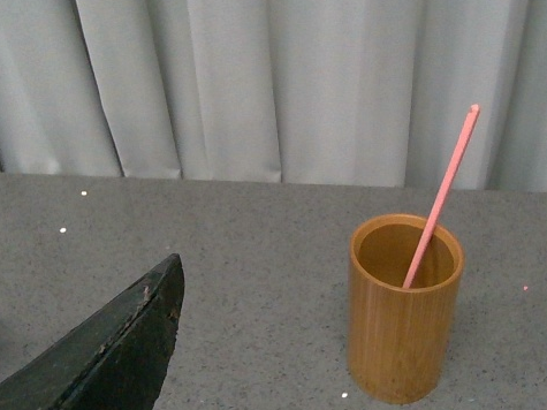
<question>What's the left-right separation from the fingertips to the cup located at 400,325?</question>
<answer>Looks like 4.3 cm right.</answer>
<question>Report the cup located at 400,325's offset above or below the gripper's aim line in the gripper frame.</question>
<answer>Move 18.3 cm down.</answer>
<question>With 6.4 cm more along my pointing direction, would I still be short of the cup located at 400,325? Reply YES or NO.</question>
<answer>YES</answer>
